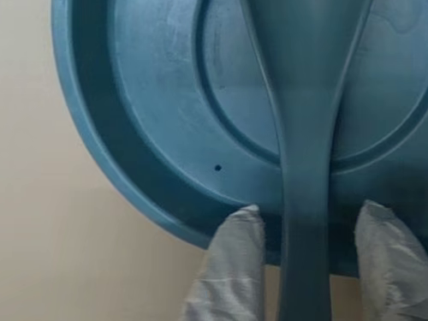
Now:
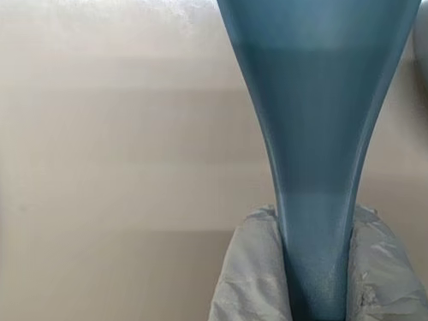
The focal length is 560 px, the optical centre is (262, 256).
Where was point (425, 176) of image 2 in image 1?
hidden
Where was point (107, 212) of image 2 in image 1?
out of view
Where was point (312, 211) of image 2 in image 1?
moved
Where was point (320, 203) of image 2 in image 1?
moved
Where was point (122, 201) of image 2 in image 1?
out of view
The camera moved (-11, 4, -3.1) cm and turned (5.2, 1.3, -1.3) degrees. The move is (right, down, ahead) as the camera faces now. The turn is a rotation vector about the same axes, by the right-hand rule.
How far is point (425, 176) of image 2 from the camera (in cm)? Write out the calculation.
Same point in image 1: hidden, so can't triangulate
Estimated depth ≈ 25.7 cm
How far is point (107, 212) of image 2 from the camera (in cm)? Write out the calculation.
Same point in image 1: out of view, so can't triangulate
Estimated depth ≈ 26.5 cm
